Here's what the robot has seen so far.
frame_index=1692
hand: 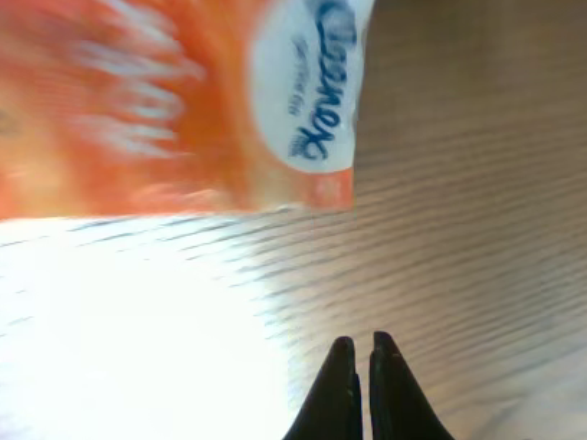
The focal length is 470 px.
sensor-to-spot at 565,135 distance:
0.15 meters
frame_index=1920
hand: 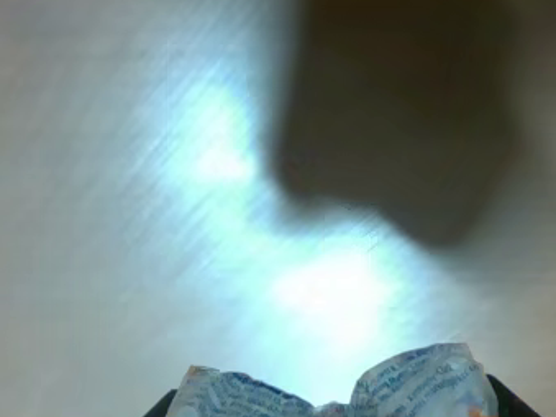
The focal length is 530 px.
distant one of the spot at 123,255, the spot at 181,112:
the spot at 123,255
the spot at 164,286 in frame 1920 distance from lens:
0.14 meters
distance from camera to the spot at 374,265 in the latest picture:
0.13 meters
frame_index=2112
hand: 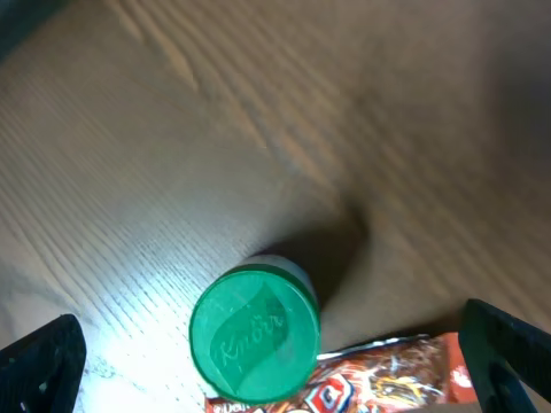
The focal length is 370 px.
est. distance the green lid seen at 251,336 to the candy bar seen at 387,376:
0.10 meters
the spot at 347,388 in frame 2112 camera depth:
0.24 meters
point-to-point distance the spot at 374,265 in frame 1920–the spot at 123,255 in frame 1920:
0.06 meters
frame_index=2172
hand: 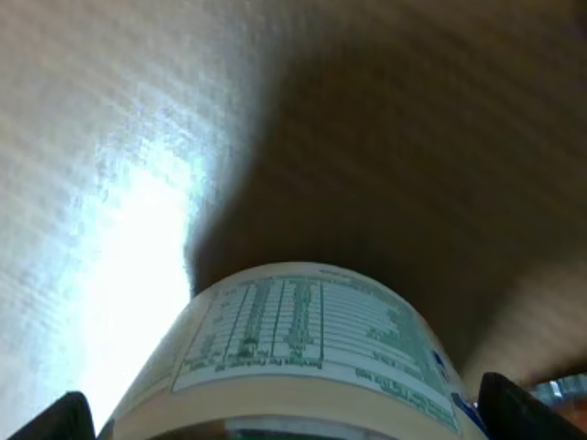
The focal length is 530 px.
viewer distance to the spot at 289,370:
0.07 meters
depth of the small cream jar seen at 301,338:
0.08 meters
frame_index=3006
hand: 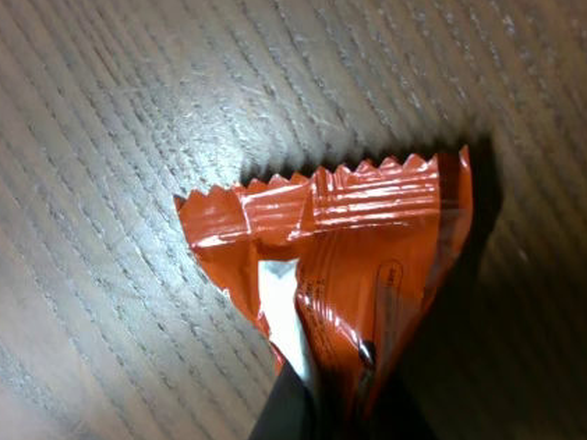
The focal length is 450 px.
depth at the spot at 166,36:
0.09 meters
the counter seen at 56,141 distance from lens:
0.10 meters
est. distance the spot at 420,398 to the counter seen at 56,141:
0.10 meters
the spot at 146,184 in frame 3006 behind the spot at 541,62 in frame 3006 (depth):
0.03 meters
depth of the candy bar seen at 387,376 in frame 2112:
0.23 meters
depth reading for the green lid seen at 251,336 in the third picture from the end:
0.18 meters
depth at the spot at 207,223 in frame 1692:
0.13 meters
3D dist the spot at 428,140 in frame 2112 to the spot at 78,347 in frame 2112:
0.24 meters
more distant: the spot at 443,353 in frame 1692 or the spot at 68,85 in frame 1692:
the spot at 443,353 in frame 1692
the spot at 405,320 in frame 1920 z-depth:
0.14 meters
